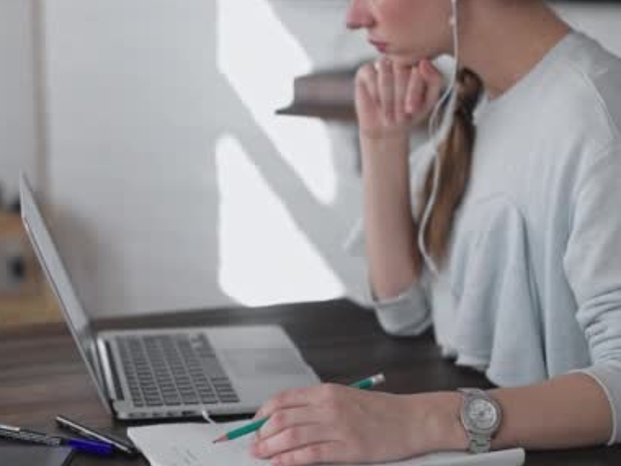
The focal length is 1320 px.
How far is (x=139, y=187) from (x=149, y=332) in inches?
95.1

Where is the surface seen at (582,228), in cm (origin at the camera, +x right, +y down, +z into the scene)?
(27, 0, 132)

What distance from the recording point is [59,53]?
13.8 feet

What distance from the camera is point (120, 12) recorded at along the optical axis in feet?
12.9

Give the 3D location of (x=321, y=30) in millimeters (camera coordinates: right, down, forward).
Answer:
(24, -468, 3068)

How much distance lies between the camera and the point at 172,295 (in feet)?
12.7

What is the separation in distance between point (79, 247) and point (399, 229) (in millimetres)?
2682

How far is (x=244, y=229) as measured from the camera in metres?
3.51

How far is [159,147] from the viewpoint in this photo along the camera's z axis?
3867 mm

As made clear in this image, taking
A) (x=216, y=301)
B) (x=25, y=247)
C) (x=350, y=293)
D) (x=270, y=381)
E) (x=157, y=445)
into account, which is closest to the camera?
(x=157, y=445)

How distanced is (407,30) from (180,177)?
2.35 metres

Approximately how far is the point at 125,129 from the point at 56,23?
1.59ft

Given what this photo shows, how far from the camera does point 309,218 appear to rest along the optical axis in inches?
126

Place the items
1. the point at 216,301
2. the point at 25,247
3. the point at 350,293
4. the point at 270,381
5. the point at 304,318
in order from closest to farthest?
the point at 270,381 → the point at 304,318 → the point at 350,293 → the point at 216,301 → the point at 25,247

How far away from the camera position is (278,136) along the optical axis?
3.29m

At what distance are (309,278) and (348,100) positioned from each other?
3.03ft

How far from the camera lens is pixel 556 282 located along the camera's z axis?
1.42 metres

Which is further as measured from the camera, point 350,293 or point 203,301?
point 203,301

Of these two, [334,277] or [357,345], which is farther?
[334,277]

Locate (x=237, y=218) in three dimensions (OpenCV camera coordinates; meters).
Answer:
(-0.19, -0.04, 3.54)

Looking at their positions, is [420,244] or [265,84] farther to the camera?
[265,84]

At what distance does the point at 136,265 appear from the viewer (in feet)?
13.2

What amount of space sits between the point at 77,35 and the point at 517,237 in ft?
9.49
